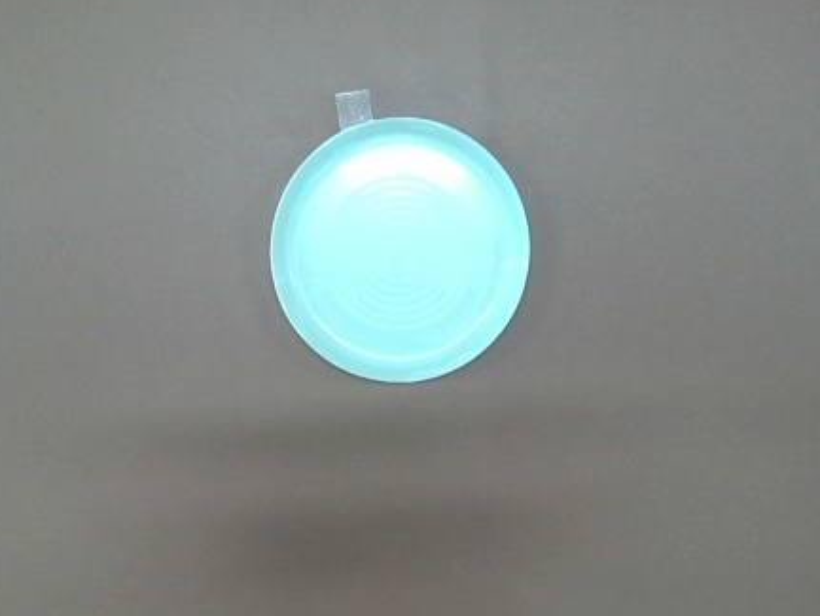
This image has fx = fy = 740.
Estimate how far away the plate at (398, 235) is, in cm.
52.3
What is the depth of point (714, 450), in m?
0.559
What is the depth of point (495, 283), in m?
0.532
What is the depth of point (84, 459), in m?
0.577
